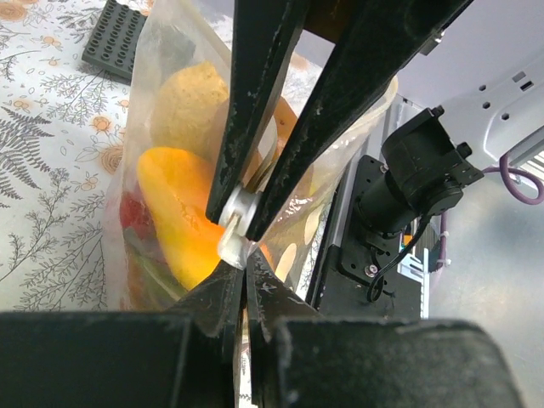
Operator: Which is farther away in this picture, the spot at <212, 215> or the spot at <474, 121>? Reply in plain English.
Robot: Looks like the spot at <474, 121>.
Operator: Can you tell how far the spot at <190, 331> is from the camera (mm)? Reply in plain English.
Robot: Close to 37 mm.
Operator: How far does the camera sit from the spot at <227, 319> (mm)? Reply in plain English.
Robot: Estimated at 75 mm.
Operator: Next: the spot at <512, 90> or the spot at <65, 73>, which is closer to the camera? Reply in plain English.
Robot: I'd say the spot at <512, 90>.
